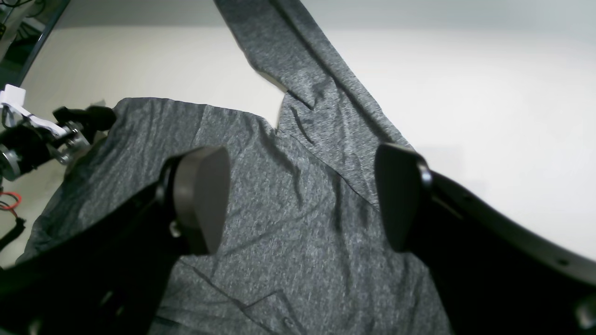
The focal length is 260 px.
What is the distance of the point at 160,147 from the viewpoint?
0.400 metres

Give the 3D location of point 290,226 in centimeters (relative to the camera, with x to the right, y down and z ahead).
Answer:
(-1.0, 7.0, 30.8)

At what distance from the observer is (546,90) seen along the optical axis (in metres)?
0.286

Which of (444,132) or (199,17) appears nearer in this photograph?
(444,132)

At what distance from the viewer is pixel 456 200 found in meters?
0.069

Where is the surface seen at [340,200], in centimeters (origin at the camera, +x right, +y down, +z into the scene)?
(4.9, 3.9, 30.3)

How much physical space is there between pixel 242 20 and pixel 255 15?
24mm

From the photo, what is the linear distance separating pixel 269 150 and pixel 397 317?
24.0cm

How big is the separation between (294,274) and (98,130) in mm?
407

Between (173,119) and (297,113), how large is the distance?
0.210m

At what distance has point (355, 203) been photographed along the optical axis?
29.8cm

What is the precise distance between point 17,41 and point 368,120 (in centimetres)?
81.4

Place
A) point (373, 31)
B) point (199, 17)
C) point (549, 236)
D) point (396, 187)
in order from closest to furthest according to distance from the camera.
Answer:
point (396, 187), point (549, 236), point (373, 31), point (199, 17)

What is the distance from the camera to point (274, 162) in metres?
0.340

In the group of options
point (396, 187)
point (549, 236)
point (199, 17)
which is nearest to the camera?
point (396, 187)

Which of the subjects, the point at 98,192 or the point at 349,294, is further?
the point at 98,192

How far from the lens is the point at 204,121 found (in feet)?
1.292

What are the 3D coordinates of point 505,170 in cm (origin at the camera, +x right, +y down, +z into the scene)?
(22.3, 0.2, 27.4)

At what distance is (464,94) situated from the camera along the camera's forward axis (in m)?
0.303

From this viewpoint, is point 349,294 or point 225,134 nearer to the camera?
point 349,294

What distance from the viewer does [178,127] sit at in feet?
1.324

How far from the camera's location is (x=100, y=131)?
433mm

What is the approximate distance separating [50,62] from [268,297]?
2.133ft
